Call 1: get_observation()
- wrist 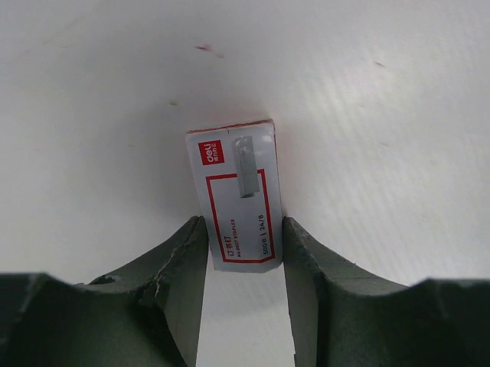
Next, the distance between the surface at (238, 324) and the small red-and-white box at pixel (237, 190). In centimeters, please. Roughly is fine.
9 cm.
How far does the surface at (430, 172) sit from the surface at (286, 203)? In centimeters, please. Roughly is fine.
7 cm.
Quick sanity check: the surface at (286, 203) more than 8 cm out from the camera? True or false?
True.
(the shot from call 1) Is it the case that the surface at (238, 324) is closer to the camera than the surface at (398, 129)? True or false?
False.
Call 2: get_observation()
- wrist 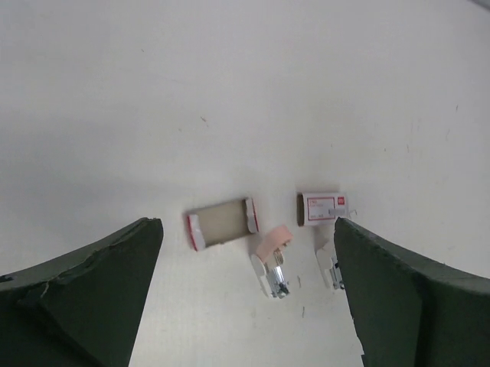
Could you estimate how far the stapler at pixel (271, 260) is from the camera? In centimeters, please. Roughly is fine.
34 cm.
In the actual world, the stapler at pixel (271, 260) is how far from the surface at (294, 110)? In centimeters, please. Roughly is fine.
18 cm.
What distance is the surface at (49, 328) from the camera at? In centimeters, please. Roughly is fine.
7 cm.
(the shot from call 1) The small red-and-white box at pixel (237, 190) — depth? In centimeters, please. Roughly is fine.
13 cm.
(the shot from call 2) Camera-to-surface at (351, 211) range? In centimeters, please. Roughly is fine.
40 cm.
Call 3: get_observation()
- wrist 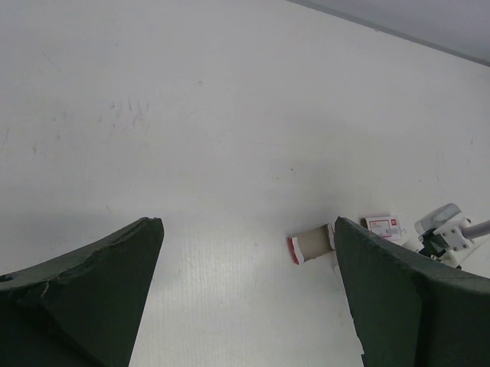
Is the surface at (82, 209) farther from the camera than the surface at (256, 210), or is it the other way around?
The surface at (256, 210).
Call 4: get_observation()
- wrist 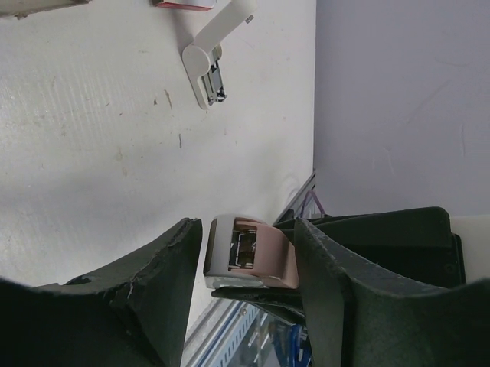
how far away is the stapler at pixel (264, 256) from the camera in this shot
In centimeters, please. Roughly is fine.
13 cm.
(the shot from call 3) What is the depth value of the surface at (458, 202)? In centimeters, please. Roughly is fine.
57 cm.
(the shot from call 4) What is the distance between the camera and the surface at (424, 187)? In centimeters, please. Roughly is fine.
66 cm.
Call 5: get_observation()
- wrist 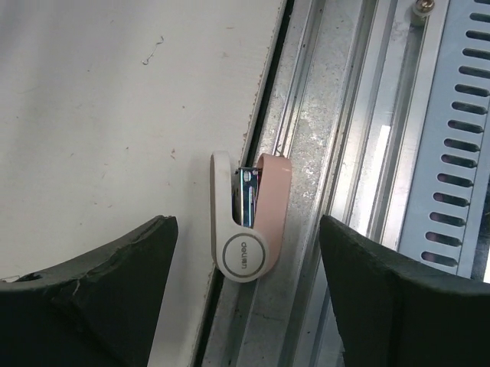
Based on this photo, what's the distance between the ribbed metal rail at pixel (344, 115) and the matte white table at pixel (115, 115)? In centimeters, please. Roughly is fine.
14 cm.
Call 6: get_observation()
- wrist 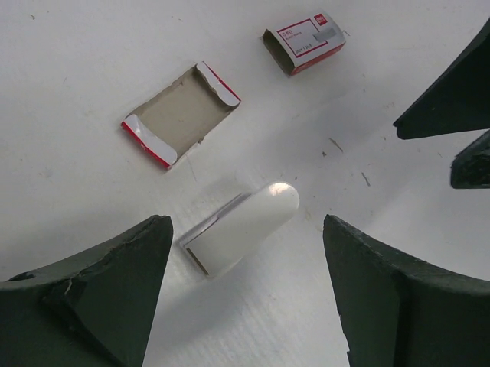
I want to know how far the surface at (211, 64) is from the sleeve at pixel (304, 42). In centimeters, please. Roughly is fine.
8 cm.
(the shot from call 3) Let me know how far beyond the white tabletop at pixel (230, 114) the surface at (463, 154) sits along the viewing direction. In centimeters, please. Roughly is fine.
19 cm.
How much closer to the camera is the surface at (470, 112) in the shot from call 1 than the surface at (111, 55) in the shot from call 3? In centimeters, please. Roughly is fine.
24 cm.
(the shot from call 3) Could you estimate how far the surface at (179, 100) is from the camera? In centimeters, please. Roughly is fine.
39 cm.
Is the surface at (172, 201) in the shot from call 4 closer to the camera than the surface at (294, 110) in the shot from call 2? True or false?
True.
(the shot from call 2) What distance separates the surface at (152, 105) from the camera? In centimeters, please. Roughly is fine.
29 cm.
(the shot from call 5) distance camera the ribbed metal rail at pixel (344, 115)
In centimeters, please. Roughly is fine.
17 cm.
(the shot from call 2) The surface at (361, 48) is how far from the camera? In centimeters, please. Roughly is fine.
41 cm.
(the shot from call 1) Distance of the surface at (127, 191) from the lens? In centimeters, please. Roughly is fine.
15 cm.
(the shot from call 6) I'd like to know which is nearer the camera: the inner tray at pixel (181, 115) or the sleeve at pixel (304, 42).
The inner tray.
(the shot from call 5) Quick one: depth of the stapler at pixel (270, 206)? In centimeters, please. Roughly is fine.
15 cm.
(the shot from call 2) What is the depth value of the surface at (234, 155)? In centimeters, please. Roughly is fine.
32 cm.
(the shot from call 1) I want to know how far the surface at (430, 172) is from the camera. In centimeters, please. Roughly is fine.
14 cm.
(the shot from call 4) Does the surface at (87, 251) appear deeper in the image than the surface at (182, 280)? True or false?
True.
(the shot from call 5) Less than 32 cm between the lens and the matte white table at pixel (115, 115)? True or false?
True.
